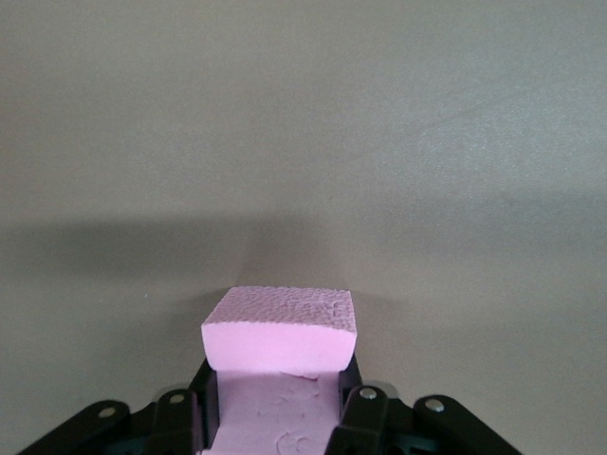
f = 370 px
Operator: how far is the spot at pixel 546,196 from the pink block located at 282,332 in real life
A: 53 millimeters
B: 88 millimeters
C: 32 millimeters
D: 146 millimeters
Robot: D
Operator: Say which is nearer to the lens: the spot at pixel 574,330 or the pink block located at 282,332.
A: the pink block located at 282,332
B: the spot at pixel 574,330
Robot: A
Operator: How far away does the spot at pixel 101,148 sit from the point where this was shot?
A: 186 millimeters
B: 88 millimeters
Robot: A
Operator: Tell me how far into the scene the spot at pixel 167,182 sits, measured from the camera.
A: 94 millimeters
B: 186 millimeters
Robot: B
Operator: is the spot at pixel 546,196 behind the spot at pixel 408,435 depth-wise
A: No
B: Yes
Robot: B
Operator: What's the spatial distance between the spot at pixel 408,435 and the spot at pixel 516,39?
A: 179 millimeters
B: 1756 millimeters
C: 383 millimeters
D: 820 millimeters
Robot: A
Operator: What distance is the spot at pixel 589,423 from the camera at?
A: 189 millimeters
B: 402 millimeters
Robot: A
Operator: Depth to the spot at pixel 516,39, please.
A: 172 millimeters
B: 244 millimeters
C: 492 millimeters
D: 347 millimeters
Robot: A
